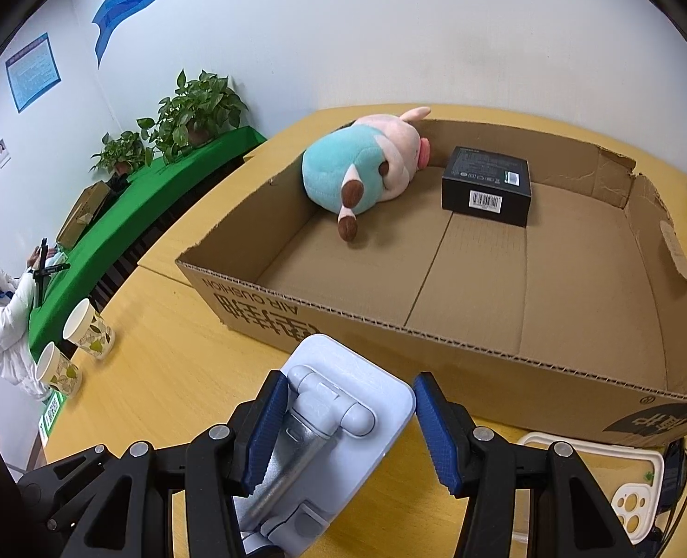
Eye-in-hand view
dist point 238,145 to the barcoded black carton near 487,186: 43.6 inches
dist the cardboard box near 445,354 to point 133,179: 70.7 inches
dist point 251,131 to the plush pig near 367,167: 42.0 inches
dist point 343,321 to point 199,97: 46.2 inches
dist point 236,479 to point 274,477: 1.7 inches
camera depth of the barcoded black carton near 487,186: 10.3 inches
distance camera to the plush pig near 367,167: 10.9 inches
farther item, the cardboard box near 445,354 vs point 133,179: Point 133,179
